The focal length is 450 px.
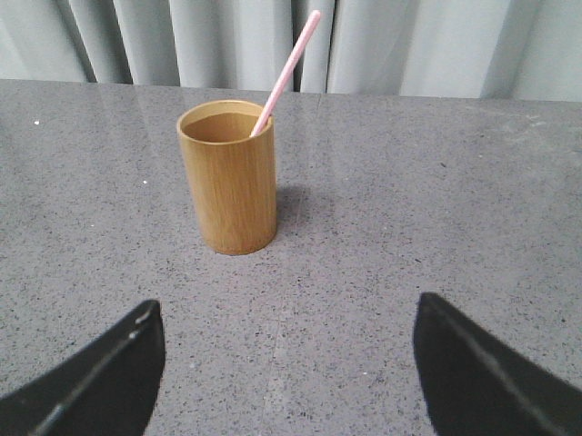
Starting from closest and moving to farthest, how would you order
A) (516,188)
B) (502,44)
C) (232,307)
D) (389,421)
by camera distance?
(389,421)
(232,307)
(516,188)
(502,44)

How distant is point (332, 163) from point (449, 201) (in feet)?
0.483

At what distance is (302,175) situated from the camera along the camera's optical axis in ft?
1.781

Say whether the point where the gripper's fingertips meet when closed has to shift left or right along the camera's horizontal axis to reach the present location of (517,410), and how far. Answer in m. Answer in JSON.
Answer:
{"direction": "right", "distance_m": 0.031}

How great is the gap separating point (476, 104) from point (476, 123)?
5.9cm

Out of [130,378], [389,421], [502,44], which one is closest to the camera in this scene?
[130,378]

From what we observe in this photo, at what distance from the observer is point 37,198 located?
20.36 inches

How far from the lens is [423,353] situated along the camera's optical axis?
0.355ft

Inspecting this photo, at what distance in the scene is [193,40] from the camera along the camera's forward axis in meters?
0.701

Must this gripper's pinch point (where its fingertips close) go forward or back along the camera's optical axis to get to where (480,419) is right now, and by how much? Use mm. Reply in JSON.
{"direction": "back", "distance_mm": 36}

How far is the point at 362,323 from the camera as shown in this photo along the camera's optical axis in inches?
14.81

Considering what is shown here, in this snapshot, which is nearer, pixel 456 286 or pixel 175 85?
pixel 456 286

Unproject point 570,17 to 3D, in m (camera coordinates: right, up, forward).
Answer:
(0.389, 0.261, 0.620)

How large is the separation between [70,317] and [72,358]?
1.123 ft

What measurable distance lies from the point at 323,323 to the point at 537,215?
0.270m

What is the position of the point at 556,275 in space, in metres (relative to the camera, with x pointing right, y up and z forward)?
(0.245, -0.062, 0.412)

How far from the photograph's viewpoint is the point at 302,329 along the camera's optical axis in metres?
0.373

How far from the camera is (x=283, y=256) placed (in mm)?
437

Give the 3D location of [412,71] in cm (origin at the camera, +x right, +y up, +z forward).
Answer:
(19.6, 21.4, 70.7)

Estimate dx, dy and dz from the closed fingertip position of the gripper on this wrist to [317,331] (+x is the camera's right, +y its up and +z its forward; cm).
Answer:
(2.2, -7.1, 25.4)

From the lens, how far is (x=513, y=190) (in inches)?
20.13

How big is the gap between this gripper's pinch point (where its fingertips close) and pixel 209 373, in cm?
25.4

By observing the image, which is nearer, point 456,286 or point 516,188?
point 456,286

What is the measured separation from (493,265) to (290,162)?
26.2 centimetres

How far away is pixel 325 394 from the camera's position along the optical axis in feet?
1.080

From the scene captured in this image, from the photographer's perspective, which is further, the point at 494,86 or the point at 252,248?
the point at 494,86

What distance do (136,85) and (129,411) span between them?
0.730 meters
